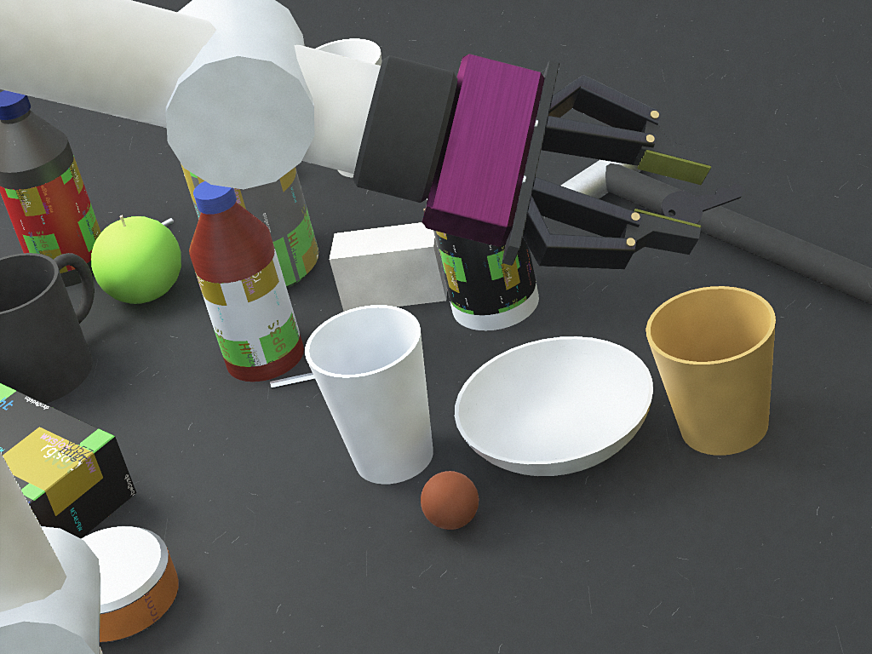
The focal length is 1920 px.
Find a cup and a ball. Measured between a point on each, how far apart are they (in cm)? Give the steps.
Cup: at (719, 389), depth: about 128.0 cm
Ball: at (450, 500), depth: about 129.4 cm
Gap across the image: about 19.4 cm
Depth gap = 129.4 - 128.0 = 1.4 cm
Total distance = sqrt(gap across the image^2 + depth gap^2) = sqrt(19.4^2 + 1.4^2) = 19.5 cm
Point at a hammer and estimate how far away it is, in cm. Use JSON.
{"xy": [731, 229], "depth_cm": 150.6}
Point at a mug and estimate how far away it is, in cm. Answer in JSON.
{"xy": [43, 326], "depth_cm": 150.1}
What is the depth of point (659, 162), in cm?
101.5
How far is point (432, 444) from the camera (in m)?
1.385
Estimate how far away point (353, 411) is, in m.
1.324
